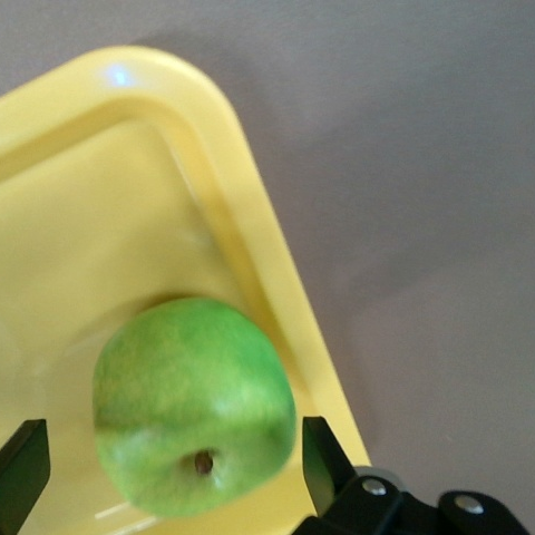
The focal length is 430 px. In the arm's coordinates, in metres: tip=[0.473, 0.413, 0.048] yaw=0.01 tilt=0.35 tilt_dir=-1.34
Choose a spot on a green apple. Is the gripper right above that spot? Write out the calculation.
Green apple: pixel (192, 404)
Spot straight below the gripper: (176, 426)
Gap right in the picture ~ 0.005 m
Gap up in the picture ~ 0.021 m
Picture right, in the arm's axes = (cos(yaw), sin(yaw)) = (cos(0.01), sin(0.01)) = (1.000, 0.010)
Picture up, in the arm's axes = (-sin(yaw), cos(yaw)) = (-0.010, 1.000)
Move = gap right * picture right + gap up * picture up = 0.005 * (1.000, 0.010) + 0.021 * (-0.010, 1.000) = (0.005, 0.021) m
Goal = tip + move = (0.473, 0.413) + (0.005, 0.021) = (0.478, 0.434) m
Distance to move = sqrt(0.005**2 + 0.021**2) = 0.022 m
Lined up (within 0.02 m)? 0.022 >= 0.02, so no
